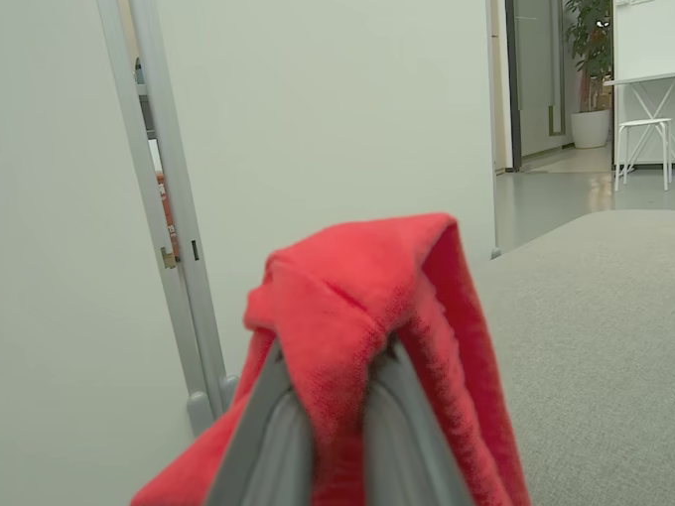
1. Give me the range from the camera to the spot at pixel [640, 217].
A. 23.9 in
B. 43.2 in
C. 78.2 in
B
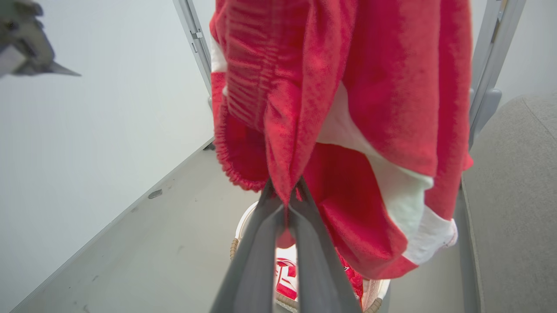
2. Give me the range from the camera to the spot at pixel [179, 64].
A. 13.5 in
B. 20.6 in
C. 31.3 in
C
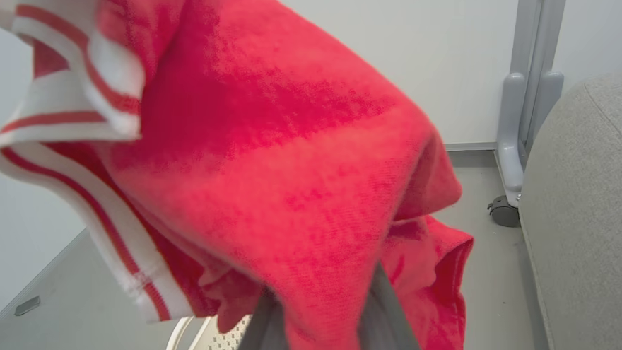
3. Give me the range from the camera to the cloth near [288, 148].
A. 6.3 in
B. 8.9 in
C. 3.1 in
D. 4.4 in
C
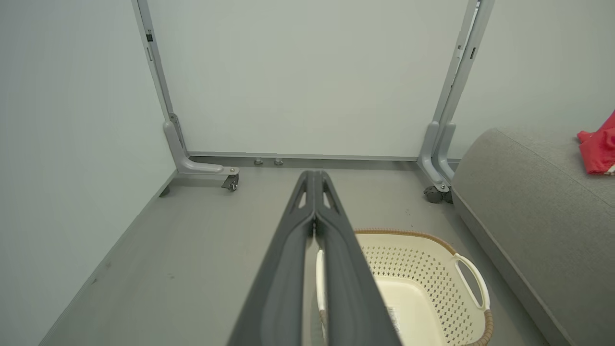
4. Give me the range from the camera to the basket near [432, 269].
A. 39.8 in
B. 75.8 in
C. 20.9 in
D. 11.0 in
C
